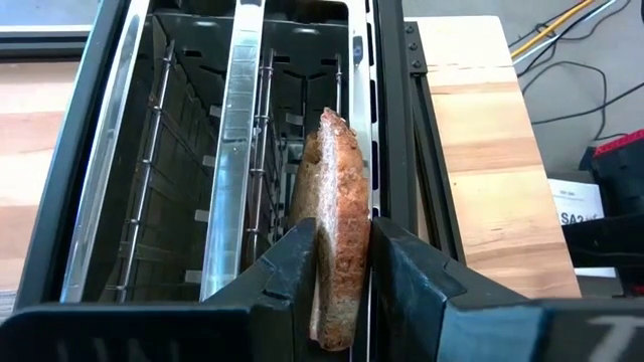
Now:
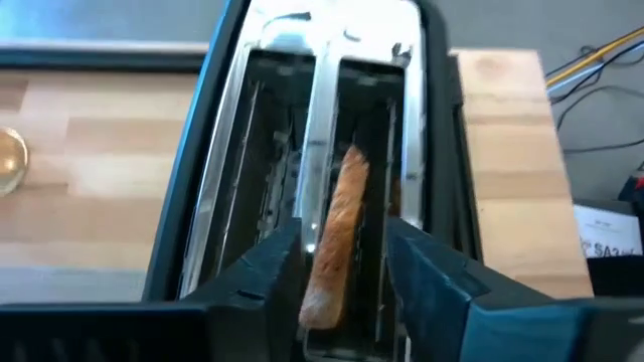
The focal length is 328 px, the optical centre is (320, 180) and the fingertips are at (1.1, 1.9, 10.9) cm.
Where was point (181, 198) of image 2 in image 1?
[61, 195]
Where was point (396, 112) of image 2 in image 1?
[341, 66]
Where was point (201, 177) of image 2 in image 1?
[87, 163]
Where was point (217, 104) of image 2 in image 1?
[109, 66]
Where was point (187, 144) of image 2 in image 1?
[69, 121]
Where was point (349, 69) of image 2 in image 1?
[280, 16]
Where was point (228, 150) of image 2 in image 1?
[126, 125]
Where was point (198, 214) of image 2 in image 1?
[83, 211]
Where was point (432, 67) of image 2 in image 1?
[380, 4]
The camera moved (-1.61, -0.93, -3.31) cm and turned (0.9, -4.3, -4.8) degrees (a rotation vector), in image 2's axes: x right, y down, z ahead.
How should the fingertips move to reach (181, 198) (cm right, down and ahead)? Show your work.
In image 1: (61, 195)
Lens distortion: small
Without the rotation = (61, 195) rotated by (-0.9, 4.3, 4.8) degrees = (98, 180)
Shift in x = 98 - 181 = -83 px
Pixels from centre = 98 - 320 = -222 px
Depth = (focal length * move right - pixels from centre * move ahead) / shift = (328 * (-1.61) - (-222) * (-3.31)) / (-83) = (-528.08 - 734.82) / (-83) = -1262.9 / (-83) = 15.2 cm
Right of the camera = (x - centre x) * depth / focal length = (181 - 320) * 15.2 / 328 = -6.4 cm
Down from the camera = (y - centre y) * depth / focal length = (198 - 180) * 15.2 / 328 = 0.8 cm
From the fingertips = (right, down, depth) - fingertips = (-6.4, 0.8, 15.2) - (1.1, 1.9, 10.9) = (-7.5, -1.1, 4.3) cm
Between the fingers? no
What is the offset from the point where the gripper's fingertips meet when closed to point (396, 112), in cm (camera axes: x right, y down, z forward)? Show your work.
In image 1: (341, 66)
Lens distortion: small
Without the rotation = (341, 66) rotated by (-0.9, 4.3, 4.8) degrees = (375, 74)
Shift in y = 74 - 112 = -38 px
Pixels from centre = 74 - 180 = -106 px
Depth = (focal length * move down - pixels from centre * move ahead) / shift = (328 * (-0.93) - (-106) * (-3.31)) / (-38) = (-305.04 - 350.86) / (-38) = -655.9 / (-38) = 17.3 cm
Right of the camera = (x - centre x) * depth / focal length = (396 - 320) * 17.3 / 328 = 4.0 cm
Down from the camera = (y - centre y) * depth / focal length = (112 - 180) * 17.3 / 328 = -3.6 cm
From the fingertips = (right, down, depth) - fingertips = (4.0, -3.6, 17.3) - (1.1, 1.9, 10.9) = (2.9, -5.5, 6.4) cm
Between the fingers? no
